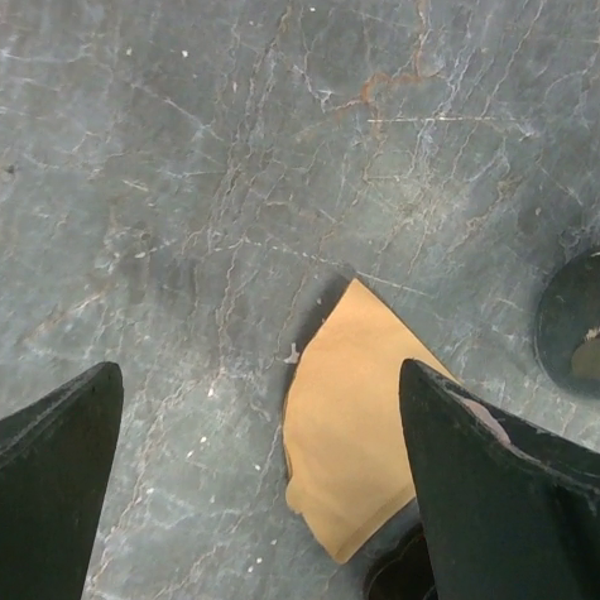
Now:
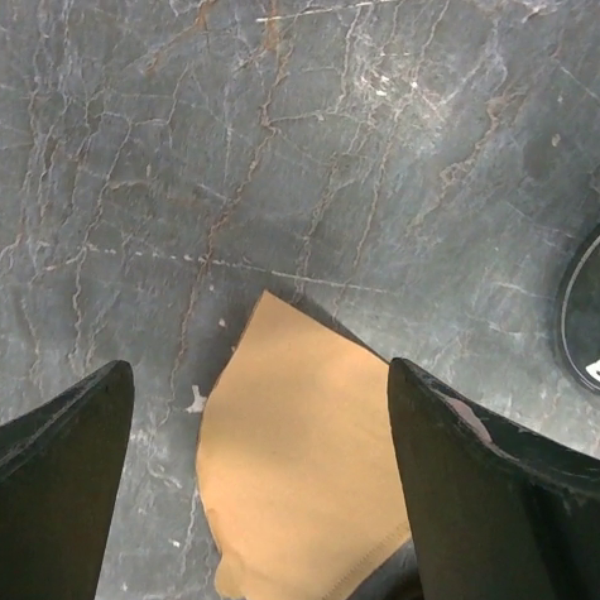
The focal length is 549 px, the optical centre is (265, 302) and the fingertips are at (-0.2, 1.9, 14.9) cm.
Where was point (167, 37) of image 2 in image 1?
[316, 123]
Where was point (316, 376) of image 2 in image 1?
[375, 347]
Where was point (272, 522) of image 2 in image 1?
[329, 458]
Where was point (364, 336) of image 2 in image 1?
[409, 323]
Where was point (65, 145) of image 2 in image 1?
[244, 176]
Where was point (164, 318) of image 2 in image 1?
[283, 293]
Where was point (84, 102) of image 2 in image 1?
[261, 152]
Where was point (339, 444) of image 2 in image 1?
[385, 400]
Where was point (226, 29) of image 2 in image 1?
[350, 123]
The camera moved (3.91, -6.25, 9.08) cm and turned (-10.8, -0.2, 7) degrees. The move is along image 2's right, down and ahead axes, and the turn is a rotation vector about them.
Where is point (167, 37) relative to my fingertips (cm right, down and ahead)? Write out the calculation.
In image 1: (316, 123)
Lens distortion: small
Corrected for the turn = (316, 123) rotated by (10.8, 0.2, -7) degrees = (292, -6)
Disparity in x = 292 - 167 = 125 px
Pixels from centre = 292 - 265 = 27 px
Depth = (focal length * move right - pixels from centre * move ahead) / disparity = (549 * 3.91 - 27 * 9.08) / 125 = (2146.59 - 245.16) / 125 = 1901.43 / 125 = 15.2 cm
Right of the camera = (x - centre x) * depth / focal length = (167 - 265) * 15.2 / 549 = -2.7 cm
Down from the camera = (y - centre y) * depth / focal length = (37 - 302) * 15.2 / 549 = -7.3 cm
Offset = (right, down, depth) - fingertips = (-2.7, -7.3, 15.2) - (-0.2, 1.9, 14.9) = (-2.5, -9.2, 0.3) cm
Between the fingers? no
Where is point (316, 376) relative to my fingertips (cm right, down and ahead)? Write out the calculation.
In image 1: (375, 347)
Lens distortion: small
Corrected for the turn = (375, 347) rotated by (10.8, 0.2, -7) degrees = (376, 229)
Disparity in y = 229 - 376 = -147 px
Pixels from centre = 229 - 302 = -73 px
Depth = (focal length * move down - pixels from centre * move ahead) / disparity = (549 * (-6.25) - (-73) * 9.08) / (-147) = (-3431.25 - (-662.84)) / (-147) = -2768.41 / (-147) = 18.8 cm
Right of the camera = (x - centre x) * depth / focal length = (316 - 265) * 18.8 / 549 = 1.7 cm
Down from the camera = (y - centre y) * depth / focal length = (376 - 302) * 18.8 / 549 = 2.5 cm
Offset = (right, down, depth) - fingertips = (1.7, 2.5, 18.8) - (-0.2, 1.9, 14.9) = (1.9, 0.6, 3.9) cm
Between the fingers? no
